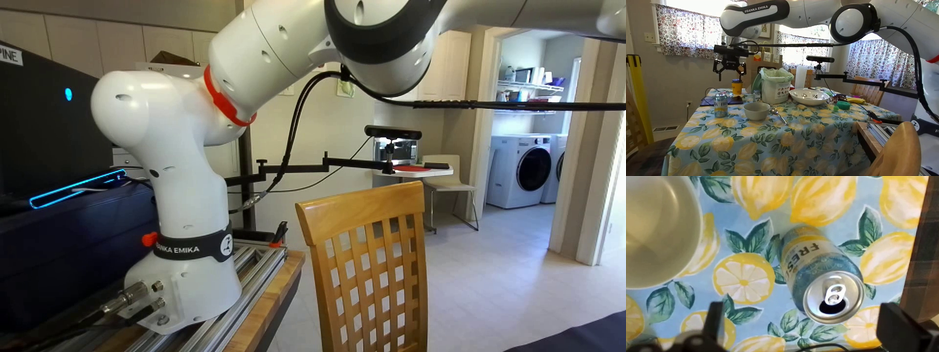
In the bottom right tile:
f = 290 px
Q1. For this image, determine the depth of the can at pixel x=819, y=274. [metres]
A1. 0.246 m

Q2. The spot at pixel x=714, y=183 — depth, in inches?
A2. 12.4 in

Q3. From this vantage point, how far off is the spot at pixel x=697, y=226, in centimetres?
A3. 27.0 cm

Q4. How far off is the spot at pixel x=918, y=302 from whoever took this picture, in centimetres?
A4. 81.7 cm

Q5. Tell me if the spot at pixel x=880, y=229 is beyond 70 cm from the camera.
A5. no

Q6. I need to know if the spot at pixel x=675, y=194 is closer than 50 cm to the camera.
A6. yes

